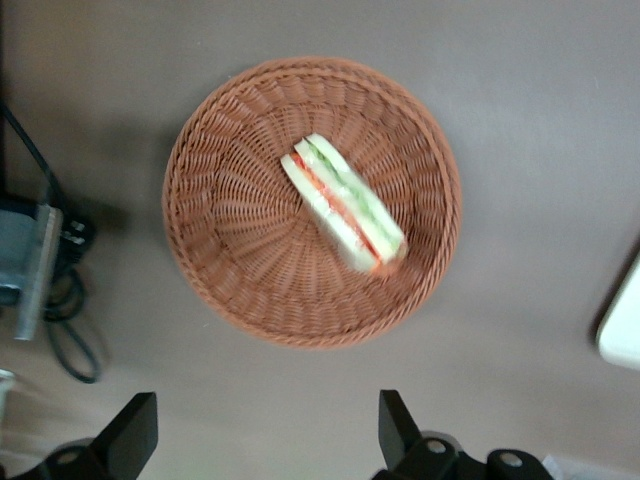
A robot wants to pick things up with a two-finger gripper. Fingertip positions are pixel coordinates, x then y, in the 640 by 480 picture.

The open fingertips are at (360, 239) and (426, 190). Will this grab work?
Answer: No

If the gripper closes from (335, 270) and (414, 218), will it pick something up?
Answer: Yes

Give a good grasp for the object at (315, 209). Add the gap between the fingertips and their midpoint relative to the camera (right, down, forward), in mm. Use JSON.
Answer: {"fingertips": [[319, 244], [416, 219]], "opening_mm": 87, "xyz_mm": [39, -11, 338]}

